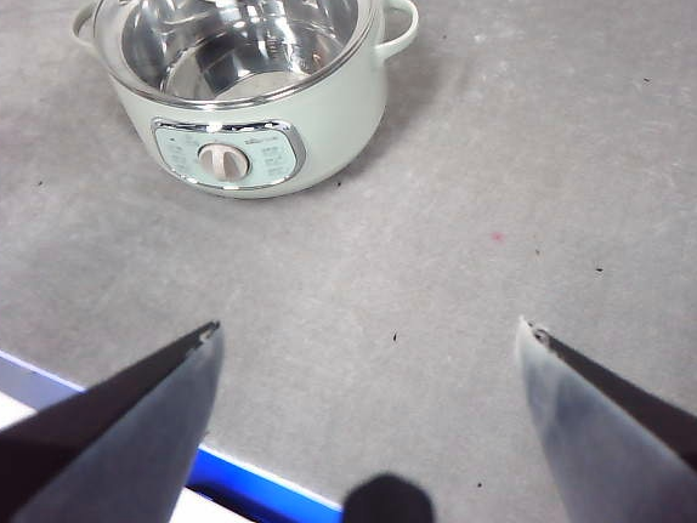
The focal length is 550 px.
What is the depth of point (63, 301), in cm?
47.7
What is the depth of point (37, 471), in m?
0.066
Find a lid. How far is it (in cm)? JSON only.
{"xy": [282, 10], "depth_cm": 54.6}
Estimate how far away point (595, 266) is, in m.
0.471
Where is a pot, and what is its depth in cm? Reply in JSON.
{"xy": [242, 50], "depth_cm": 56.9}
